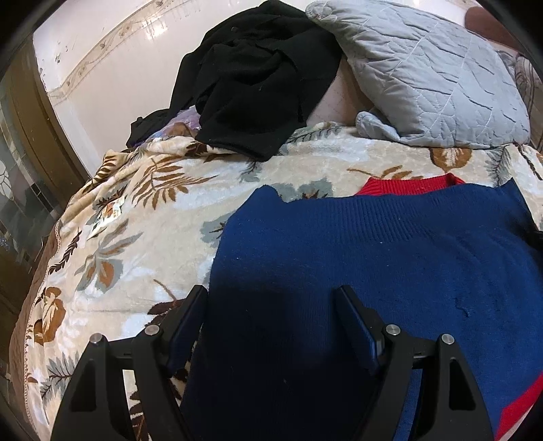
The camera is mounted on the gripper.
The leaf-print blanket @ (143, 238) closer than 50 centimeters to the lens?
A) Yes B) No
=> A
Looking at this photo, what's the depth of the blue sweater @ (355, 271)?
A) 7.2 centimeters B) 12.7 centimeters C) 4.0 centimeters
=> B
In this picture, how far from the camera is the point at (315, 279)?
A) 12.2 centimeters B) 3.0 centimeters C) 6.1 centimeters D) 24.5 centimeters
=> A
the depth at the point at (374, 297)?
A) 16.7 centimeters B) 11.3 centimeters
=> B
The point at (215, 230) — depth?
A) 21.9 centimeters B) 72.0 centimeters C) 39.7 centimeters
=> A
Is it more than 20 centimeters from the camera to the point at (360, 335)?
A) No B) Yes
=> A
